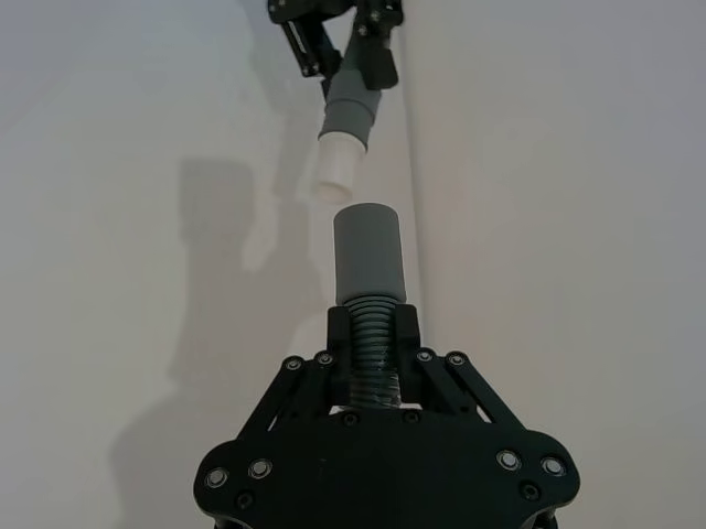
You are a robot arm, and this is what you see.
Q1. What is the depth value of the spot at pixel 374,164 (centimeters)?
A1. 42.9

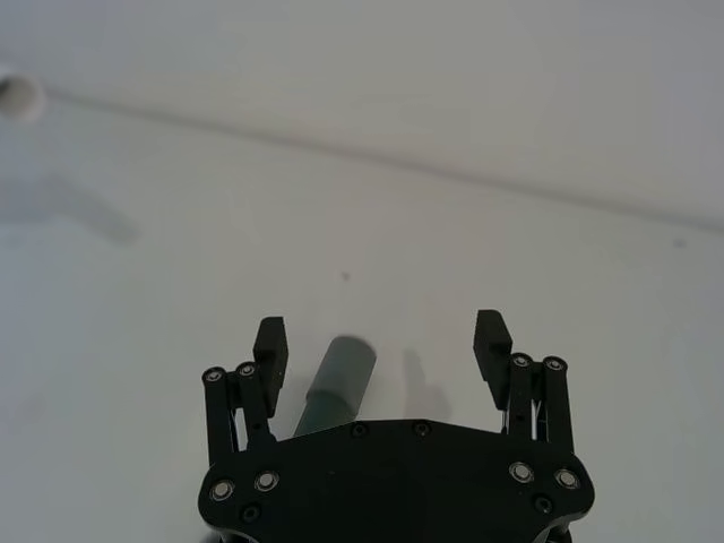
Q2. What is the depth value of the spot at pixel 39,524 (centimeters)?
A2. 21.5

